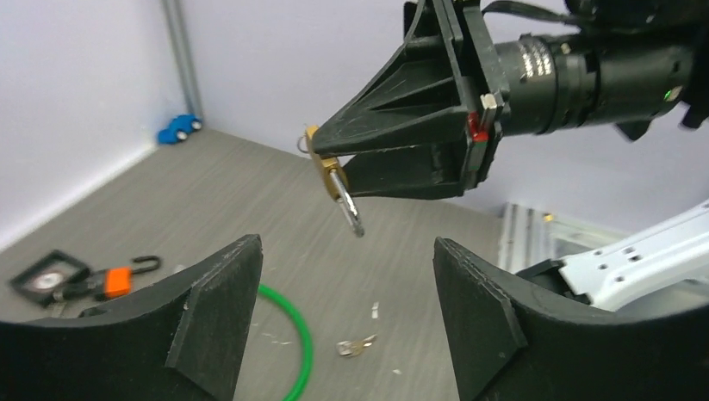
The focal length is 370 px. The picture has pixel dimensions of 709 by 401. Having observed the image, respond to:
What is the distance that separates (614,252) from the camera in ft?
1.253

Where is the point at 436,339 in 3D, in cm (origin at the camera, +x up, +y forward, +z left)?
(-18.7, 50.1, -11.0)

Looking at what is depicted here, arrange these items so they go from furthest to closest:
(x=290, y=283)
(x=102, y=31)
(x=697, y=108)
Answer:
(x=102, y=31)
(x=290, y=283)
(x=697, y=108)

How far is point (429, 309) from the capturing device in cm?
53.5

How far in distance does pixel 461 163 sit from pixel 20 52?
65.7cm

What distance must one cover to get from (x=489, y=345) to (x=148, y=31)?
2.752 ft

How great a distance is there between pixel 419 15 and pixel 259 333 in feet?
1.397

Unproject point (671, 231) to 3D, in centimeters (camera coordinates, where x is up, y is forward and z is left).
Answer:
(-3.0, 36.8, -31.5)

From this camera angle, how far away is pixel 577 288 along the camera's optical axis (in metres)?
0.377

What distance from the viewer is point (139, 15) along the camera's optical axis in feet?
2.234

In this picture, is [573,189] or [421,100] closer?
[421,100]

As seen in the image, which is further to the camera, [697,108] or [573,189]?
[573,189]

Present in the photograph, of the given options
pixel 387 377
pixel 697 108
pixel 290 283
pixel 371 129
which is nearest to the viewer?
pixel 371 129

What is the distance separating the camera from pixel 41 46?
1.816 feet

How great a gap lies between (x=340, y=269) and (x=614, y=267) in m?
0.351

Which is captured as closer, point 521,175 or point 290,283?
point 290,283

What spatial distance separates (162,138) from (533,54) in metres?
0.780

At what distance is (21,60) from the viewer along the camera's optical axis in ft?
1.753

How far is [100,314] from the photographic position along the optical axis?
0.228ft

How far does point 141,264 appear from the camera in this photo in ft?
1.813

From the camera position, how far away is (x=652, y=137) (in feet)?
1.856

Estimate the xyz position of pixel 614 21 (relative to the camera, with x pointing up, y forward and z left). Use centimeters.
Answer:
(9.4, 19.3, -13.6)

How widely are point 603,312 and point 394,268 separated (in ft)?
1.700
